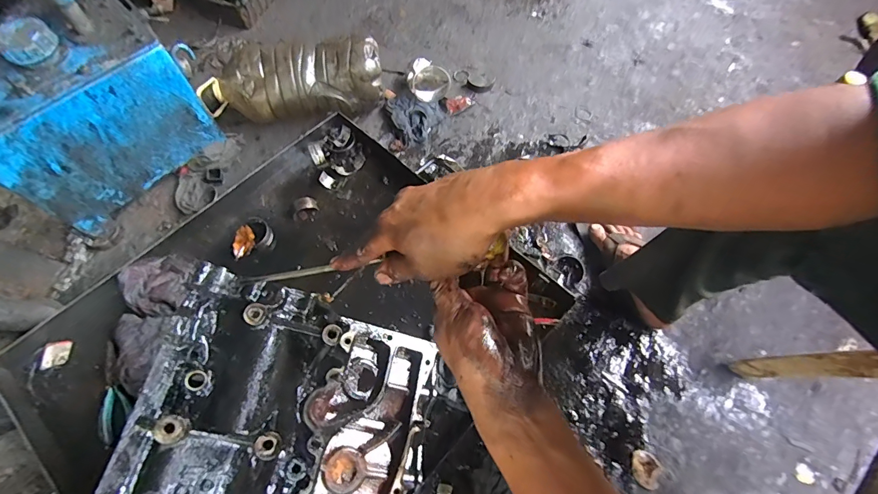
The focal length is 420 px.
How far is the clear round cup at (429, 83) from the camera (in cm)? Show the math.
Opposite edges: (412, 83), (451, 83)
Actual span: about 9.8 cm
Apparent span = 451 - 412 = 39 px
Distance = focal length * actual span / apparent span = 420 * 9.8 / 39 = 105.5 cm
